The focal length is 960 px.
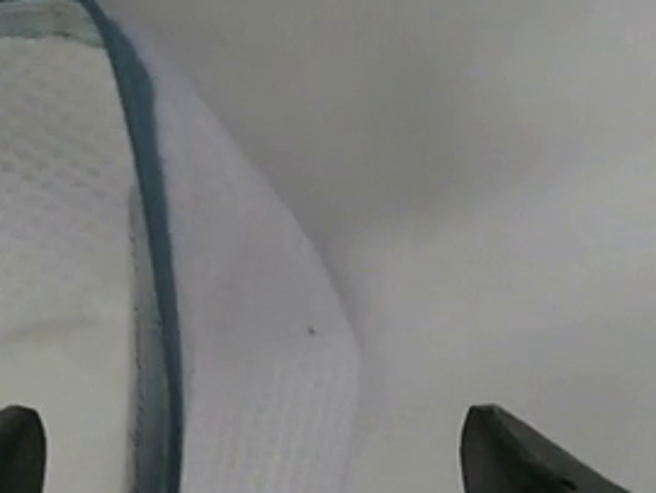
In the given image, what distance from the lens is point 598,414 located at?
0.834 feet

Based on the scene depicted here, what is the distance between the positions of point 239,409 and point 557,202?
9.4 centimetres

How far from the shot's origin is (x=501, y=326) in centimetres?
24.3

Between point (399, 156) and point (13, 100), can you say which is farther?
point (399, 156)

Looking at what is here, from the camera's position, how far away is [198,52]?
0.703 ft

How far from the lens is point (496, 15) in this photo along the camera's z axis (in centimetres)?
22.3

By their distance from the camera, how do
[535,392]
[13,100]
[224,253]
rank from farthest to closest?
[535,392], [224,253], [13,100]

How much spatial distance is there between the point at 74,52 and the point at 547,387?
0.144 meters

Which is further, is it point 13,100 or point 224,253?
point 224,253

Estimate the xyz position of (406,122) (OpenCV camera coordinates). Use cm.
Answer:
(1.8, -2.9, 22.6)

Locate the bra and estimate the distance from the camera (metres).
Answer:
(20,171), 0.211 metres

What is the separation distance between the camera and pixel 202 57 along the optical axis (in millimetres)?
215

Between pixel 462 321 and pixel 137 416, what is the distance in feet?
0.279

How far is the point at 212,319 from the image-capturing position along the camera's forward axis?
23.0 centimetres

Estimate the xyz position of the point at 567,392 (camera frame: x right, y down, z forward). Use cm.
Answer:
(6.2, 3.8, 25.1)

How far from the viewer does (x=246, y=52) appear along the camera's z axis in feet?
0.709

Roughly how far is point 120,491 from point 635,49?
0.545 ft

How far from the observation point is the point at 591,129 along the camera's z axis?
234mm
